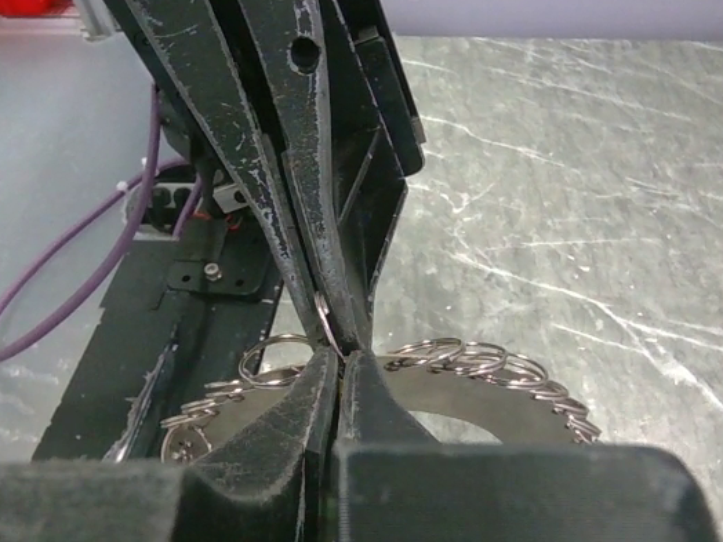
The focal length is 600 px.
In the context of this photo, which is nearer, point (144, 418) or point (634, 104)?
point (144, 418)

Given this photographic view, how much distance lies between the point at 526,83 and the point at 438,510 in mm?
591

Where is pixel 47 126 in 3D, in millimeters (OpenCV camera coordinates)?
(-300, -138, 577)

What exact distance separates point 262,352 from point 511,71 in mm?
377

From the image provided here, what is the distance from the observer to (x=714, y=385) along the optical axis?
35.4 centimetres

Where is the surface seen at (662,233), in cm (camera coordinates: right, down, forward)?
(22.1, -2.7, 43.4)

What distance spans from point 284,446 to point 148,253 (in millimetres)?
400

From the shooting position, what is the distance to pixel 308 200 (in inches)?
6.09

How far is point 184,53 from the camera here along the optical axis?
0.515ft

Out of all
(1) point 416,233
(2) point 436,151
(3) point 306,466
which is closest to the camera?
(3) point 306,466

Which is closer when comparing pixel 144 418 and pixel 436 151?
pixel 144 418

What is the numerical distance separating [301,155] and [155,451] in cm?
26.0

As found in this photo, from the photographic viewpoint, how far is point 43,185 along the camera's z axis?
521mm

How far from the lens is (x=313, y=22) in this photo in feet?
0.50

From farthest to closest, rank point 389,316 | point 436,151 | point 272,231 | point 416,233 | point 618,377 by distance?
point 436,151, point 416,233, point 389,316, point 618,377, point 272,231

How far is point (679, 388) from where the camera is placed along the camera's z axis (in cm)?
35.4

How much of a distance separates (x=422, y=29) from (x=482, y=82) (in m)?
0.12

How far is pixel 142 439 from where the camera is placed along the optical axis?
0.36 meters

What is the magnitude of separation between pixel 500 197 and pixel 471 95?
0.458 ft

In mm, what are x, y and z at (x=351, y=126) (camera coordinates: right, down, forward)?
(-3, -46, 191)

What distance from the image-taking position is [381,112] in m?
0.19

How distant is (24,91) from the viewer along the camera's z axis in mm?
623

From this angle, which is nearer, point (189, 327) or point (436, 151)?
point (189, 327)
